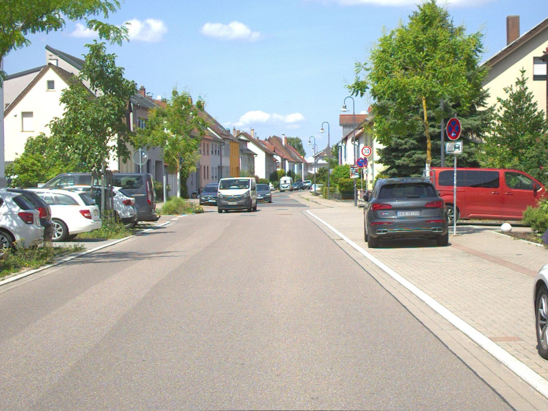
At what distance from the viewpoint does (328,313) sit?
14.1 meters

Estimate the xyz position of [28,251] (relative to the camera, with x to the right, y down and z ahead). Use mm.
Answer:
(-4771, 880, 22836)

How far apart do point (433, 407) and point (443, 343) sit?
127 inches

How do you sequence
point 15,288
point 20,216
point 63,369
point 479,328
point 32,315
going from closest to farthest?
1. point 63,369
2. point 479,328
3. point 32,315
4. point 15,288
5. point 20,216

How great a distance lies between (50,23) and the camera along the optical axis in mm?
23297

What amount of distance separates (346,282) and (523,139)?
2713cm

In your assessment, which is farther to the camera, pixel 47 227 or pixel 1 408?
pixel 47 227

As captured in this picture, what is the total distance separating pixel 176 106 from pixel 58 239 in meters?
39.1

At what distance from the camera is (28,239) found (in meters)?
24.2

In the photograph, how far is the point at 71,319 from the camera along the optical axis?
13.5 meters

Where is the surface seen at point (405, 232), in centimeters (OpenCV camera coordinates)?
(300, 61, 2670)

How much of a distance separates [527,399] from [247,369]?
7.95 feet

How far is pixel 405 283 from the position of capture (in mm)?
18184

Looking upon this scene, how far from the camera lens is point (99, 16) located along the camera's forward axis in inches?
864

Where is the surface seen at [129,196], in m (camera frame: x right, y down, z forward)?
(-4.78, -0.30, 39.06)

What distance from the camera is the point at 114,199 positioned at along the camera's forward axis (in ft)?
119

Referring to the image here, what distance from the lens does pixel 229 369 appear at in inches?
384

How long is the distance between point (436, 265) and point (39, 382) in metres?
13.6

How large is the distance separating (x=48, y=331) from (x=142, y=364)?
2698 millimetres

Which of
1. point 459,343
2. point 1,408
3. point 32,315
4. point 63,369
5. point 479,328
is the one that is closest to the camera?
point 1,408

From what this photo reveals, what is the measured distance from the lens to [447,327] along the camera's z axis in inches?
502

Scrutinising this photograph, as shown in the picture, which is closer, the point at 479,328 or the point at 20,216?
the point at 479,328

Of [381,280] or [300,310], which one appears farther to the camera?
[381,280]
